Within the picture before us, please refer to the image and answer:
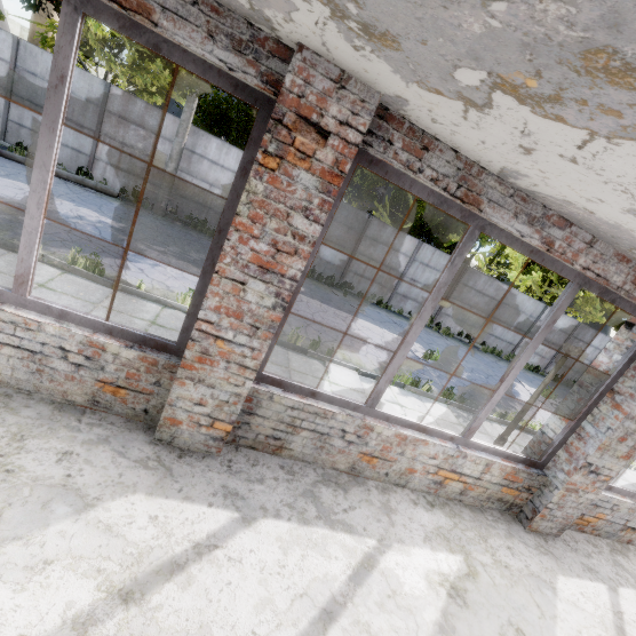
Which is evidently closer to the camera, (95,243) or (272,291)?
(272,291)

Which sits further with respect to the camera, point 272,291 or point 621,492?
point 621,492

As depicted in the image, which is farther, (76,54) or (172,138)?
(172,138)

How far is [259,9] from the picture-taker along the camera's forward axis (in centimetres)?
213

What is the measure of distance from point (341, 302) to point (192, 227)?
7133mm

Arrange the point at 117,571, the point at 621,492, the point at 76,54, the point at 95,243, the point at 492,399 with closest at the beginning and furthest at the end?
1. the point at 117,571
2. the point at 76,54
3. the point at 492,399
4. the point at 621,492
5. the point at 95,243

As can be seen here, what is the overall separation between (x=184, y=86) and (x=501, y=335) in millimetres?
21503

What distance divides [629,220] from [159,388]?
3784 mm

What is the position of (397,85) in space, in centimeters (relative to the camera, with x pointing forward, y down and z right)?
(216, -134, 46)

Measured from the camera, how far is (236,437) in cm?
357

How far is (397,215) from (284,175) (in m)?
18.6

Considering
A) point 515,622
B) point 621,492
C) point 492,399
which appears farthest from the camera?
point 621,492

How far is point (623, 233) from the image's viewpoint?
2732 millimetres

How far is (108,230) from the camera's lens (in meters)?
11.2

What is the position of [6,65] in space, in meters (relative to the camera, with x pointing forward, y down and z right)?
(13.99, -9.08, -11.24)

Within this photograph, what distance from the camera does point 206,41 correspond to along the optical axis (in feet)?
7.87

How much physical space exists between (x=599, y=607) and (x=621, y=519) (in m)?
1.79

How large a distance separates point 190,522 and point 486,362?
18147mm

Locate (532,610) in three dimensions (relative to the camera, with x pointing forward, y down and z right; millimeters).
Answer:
(3288, 2770, 2032)

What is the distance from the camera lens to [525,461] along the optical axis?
438cm

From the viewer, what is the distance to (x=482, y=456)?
4099mm

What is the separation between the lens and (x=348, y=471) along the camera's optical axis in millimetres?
3923

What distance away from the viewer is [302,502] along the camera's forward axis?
10.8 ft
